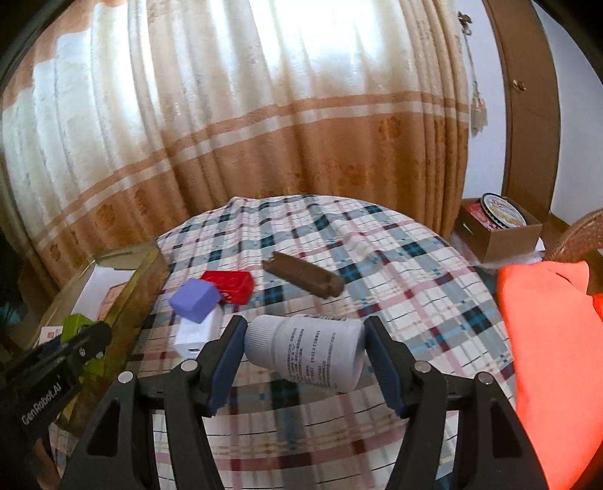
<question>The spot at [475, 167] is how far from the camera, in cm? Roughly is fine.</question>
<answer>around 77 cm</answer>
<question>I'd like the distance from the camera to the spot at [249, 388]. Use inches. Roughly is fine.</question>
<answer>around 6 in</answer>
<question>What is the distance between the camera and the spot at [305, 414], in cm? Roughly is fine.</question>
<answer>around 13 cm</answer>
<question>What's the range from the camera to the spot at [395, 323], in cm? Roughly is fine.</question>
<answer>around 17 cm</answer>
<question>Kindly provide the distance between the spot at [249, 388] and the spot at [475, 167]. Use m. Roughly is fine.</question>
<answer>around 1.15 m</answer>
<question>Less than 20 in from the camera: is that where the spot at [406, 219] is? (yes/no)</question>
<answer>yes</answer>
